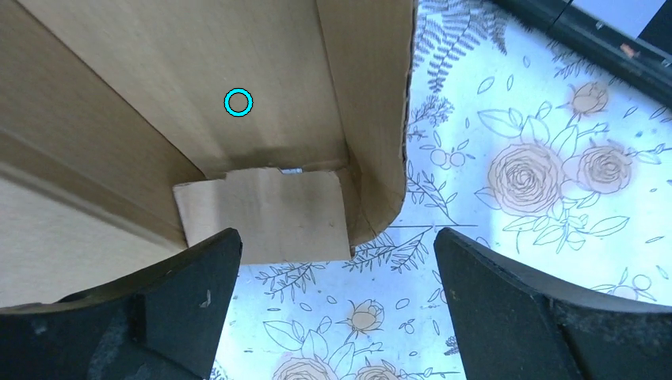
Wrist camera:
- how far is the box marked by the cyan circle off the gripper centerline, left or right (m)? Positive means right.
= -0.042
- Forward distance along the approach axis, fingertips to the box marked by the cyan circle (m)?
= 0.041
